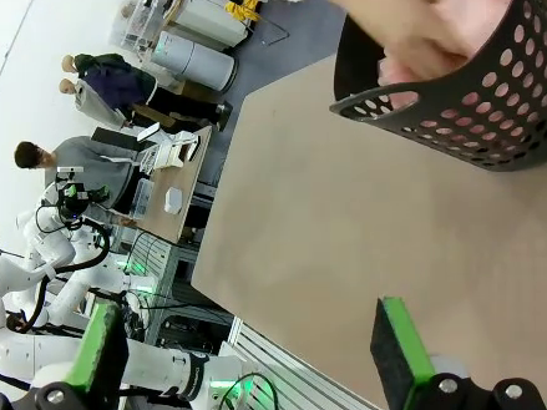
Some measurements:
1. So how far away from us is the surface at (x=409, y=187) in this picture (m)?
I'd estimate 0.62 metres.
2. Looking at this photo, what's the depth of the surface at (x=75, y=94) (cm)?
It's 385 centimetres away.
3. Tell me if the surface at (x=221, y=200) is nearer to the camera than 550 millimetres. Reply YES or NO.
NO
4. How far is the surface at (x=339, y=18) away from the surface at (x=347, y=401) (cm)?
Looks like 269 centimetres.
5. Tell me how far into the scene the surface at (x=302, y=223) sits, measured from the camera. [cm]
Maybe 85 centimetres.
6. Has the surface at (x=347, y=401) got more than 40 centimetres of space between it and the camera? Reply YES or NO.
YES
